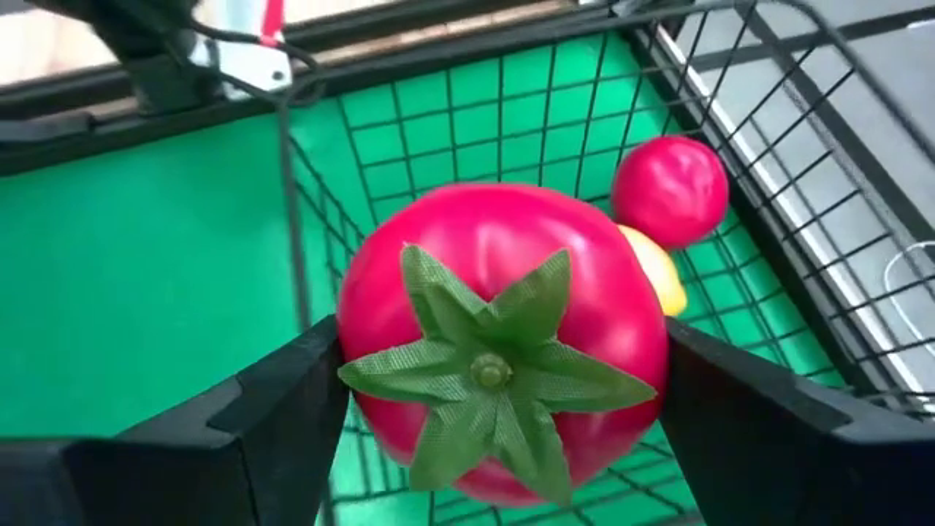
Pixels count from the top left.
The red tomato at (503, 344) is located 27 millimeters from the end effector's fingertips.
